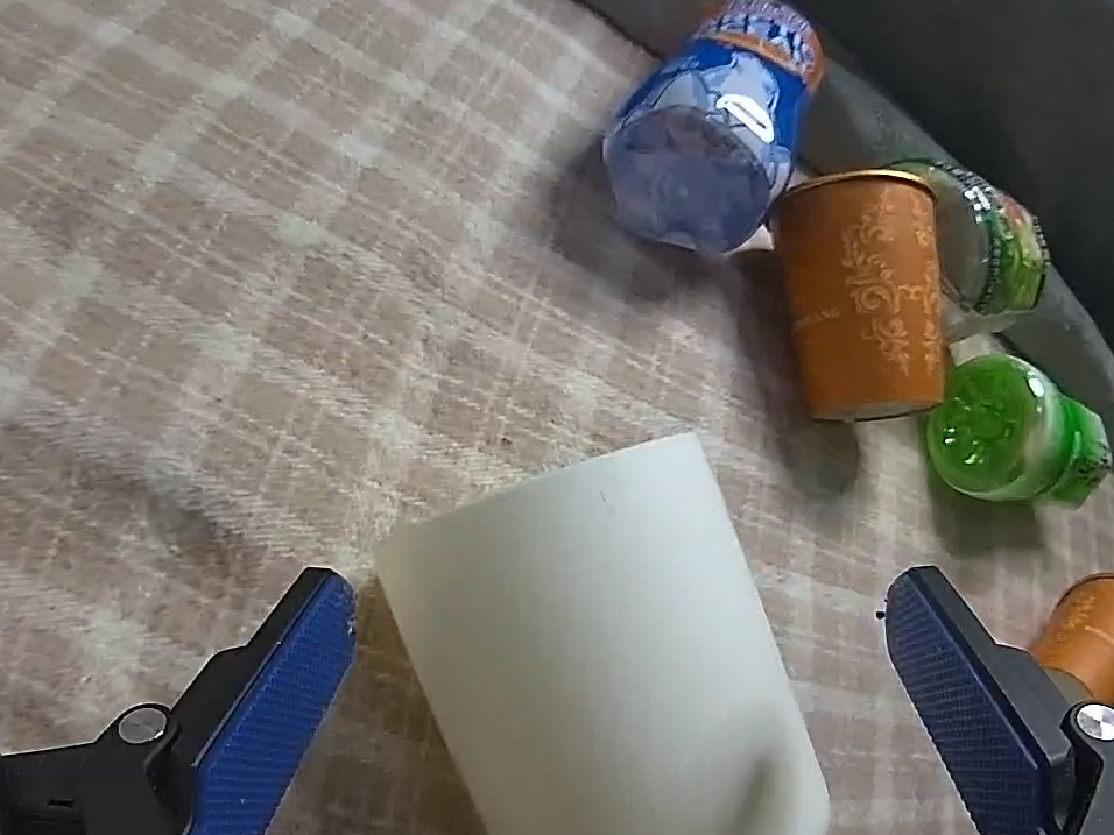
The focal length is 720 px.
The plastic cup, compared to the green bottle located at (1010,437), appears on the left side in the image.
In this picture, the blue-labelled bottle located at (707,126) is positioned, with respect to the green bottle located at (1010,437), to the left.
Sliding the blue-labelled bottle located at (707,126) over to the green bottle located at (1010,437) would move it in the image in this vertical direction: down.
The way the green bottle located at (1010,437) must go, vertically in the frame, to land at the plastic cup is down.
